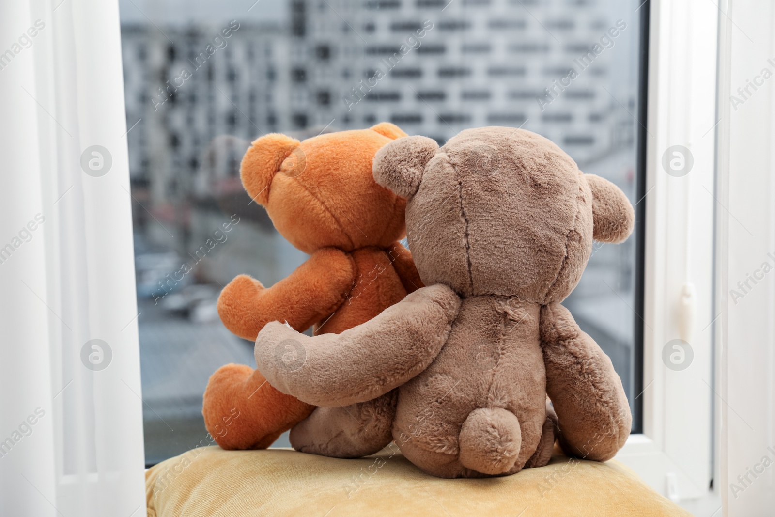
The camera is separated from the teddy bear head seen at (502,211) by 54.4 cm.
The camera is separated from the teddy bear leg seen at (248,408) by 63.0 cm.
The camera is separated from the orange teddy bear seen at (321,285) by 59.2 cm.
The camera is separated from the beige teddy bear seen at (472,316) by 56.1 cm.
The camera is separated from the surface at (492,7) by 80.6 cm.
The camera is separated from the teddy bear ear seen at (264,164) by 60.1 cm.
